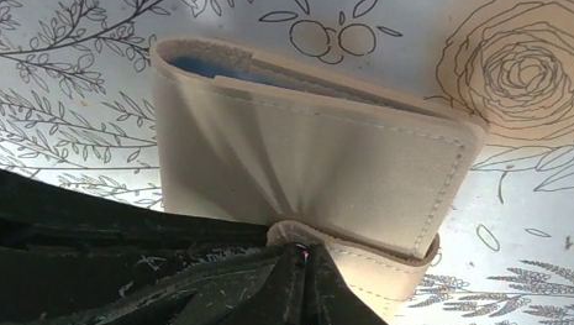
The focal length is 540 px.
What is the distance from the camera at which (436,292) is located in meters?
0.177

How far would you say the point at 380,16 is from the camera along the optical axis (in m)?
0.112

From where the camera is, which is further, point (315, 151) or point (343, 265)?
point (343, 265)

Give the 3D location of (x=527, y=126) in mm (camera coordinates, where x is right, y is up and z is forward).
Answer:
(56, 8, 121)

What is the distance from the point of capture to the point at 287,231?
0.143 meters

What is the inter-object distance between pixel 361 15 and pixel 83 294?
0.250ft

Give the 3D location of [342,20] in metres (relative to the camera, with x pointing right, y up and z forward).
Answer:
(0.012, 0.030, 0.115)

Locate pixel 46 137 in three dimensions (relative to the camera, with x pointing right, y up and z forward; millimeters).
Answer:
(-75, 8, 171)

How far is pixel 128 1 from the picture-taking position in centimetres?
12.6

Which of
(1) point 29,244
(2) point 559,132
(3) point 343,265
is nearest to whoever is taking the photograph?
(1) point 29,244

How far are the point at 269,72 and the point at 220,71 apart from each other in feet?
0.037

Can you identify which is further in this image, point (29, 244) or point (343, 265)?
point (343, 265)

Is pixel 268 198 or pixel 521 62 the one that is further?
pixel 268 198

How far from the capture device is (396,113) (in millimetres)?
114

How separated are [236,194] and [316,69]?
0.039 meters

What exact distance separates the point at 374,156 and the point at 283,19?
3.6 centimetres

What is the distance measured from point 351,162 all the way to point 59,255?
6.3 cm

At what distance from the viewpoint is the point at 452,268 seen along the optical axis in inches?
6.54

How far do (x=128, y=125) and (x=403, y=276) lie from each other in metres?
0.089

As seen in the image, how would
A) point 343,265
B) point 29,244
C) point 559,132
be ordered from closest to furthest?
point 29,244 < point 559,132 < point 343,265

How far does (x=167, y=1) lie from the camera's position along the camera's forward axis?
0.405 ft

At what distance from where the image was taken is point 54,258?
92 millimetres

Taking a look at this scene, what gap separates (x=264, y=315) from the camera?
0.308 ft
